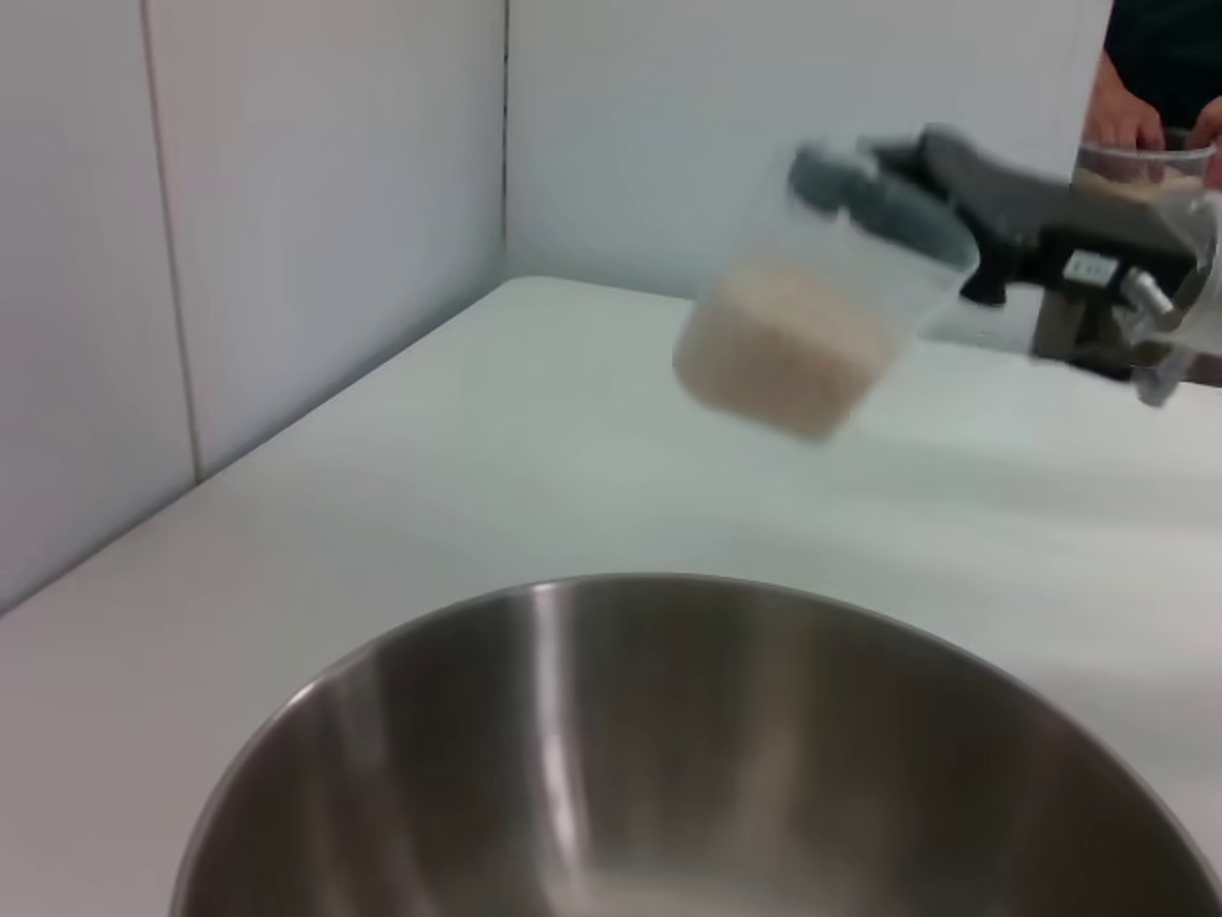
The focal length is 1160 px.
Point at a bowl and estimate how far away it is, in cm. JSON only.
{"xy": [608, 746], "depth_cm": 35.2}
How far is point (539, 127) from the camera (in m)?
0.85
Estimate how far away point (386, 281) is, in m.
0.73
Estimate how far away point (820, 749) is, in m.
0.35
